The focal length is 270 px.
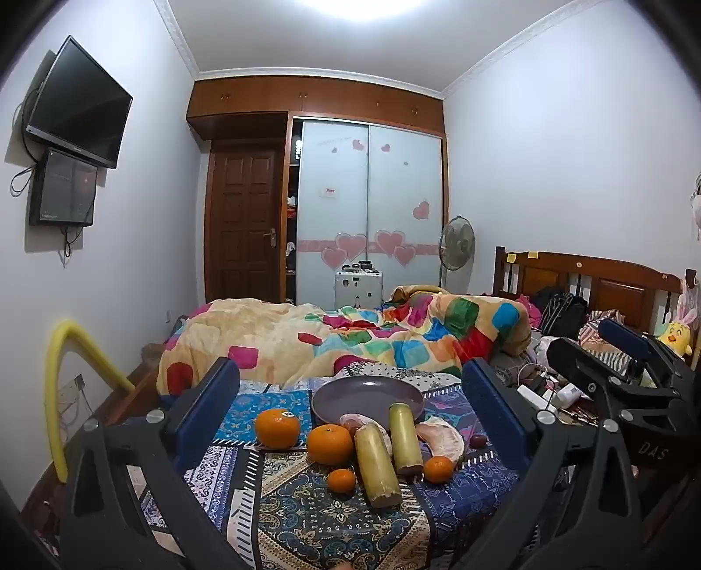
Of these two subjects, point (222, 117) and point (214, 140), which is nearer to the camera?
point (222, 117)

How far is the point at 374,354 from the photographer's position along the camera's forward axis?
2.593ft

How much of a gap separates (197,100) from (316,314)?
236.2 centimetres

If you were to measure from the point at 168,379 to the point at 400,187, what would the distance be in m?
2.32

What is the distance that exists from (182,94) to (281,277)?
6.453 ft

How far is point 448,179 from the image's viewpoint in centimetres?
241.5

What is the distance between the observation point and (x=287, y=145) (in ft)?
6.85

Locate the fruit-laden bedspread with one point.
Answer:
[351, 518]

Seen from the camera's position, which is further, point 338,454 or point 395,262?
point 395,262

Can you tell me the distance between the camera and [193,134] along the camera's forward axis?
2095 millimetres

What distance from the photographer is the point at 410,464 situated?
10.26 inches

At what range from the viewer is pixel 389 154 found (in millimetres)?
2302

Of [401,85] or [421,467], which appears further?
[401,85]

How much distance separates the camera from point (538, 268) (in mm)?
1385

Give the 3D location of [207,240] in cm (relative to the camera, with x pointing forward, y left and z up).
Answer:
(261.0, 156.1, 45.6)

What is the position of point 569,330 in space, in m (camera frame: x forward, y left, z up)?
(0.907, -0.984, -0.216)

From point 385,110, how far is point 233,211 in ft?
6.17

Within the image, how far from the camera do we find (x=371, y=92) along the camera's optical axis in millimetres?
2150
